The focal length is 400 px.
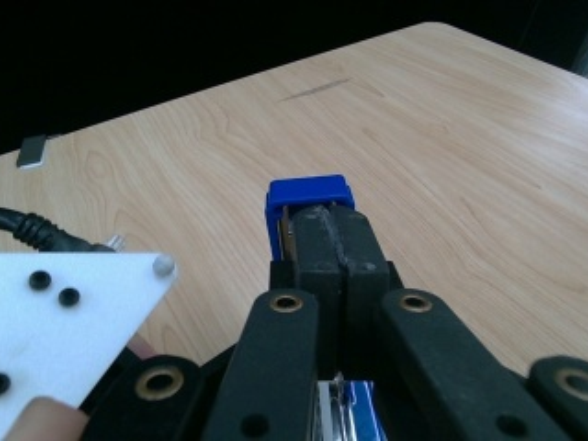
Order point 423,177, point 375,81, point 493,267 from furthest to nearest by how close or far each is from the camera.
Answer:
point 375,81 > point 423,177 > point 493,267

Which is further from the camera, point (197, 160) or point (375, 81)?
point (375, 81)

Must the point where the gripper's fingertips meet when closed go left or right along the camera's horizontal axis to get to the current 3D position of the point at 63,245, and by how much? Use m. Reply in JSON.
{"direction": "left", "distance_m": 0.073}

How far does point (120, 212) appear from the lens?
1.011 ft

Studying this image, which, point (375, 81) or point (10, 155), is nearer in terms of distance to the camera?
point (10, 155)

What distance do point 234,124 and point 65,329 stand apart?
0.324 m

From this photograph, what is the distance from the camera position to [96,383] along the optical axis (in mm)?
86

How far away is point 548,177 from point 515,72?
178mm

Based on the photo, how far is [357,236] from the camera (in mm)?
91

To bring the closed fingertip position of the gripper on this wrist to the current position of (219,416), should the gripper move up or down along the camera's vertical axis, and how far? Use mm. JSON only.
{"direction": "down", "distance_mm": 17}

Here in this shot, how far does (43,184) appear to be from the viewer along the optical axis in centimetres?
33.8

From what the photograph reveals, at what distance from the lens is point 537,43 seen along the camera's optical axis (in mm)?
1200

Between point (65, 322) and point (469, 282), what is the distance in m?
0.225

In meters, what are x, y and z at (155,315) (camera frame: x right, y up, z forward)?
(-0.084, -0.057, 0.241)

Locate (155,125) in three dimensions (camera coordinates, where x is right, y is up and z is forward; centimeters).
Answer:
(-13.6, 9.3, 39.3)

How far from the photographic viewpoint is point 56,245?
4.35 inches

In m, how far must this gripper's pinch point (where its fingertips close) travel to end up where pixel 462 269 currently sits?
0.172

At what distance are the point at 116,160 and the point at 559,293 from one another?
352 mm

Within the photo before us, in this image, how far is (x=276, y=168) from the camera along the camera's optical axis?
0.335 metres

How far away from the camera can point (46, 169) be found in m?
0.353

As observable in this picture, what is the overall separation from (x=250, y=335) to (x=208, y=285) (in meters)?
0.199

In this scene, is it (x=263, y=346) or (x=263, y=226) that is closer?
(x=263, y=346)

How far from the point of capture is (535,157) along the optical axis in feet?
1.068

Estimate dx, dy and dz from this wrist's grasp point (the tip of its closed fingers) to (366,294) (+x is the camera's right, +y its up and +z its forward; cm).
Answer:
(0.5, -0.8, -3.4)

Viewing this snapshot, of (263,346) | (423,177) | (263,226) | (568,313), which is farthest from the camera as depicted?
(423,177)

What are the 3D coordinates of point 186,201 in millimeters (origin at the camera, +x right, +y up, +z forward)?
(-84, 15, 312)

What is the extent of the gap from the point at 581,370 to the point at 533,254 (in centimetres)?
23.1
